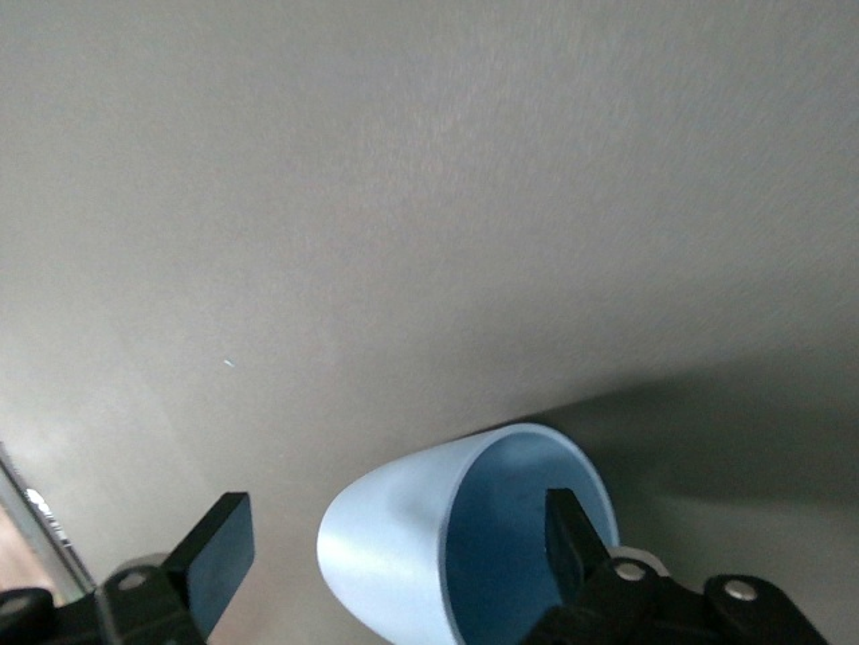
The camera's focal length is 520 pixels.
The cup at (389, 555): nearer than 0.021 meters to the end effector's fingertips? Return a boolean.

true

